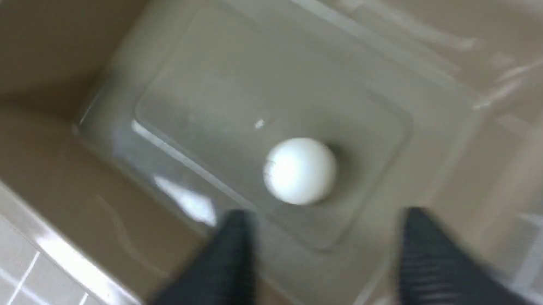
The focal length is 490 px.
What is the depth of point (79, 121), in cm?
38.0
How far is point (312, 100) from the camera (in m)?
0.351
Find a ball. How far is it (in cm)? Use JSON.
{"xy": [300, 170], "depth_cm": 30.1}
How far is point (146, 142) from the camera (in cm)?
36.8
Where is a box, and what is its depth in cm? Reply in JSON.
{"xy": [62, 22], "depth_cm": 33.3}
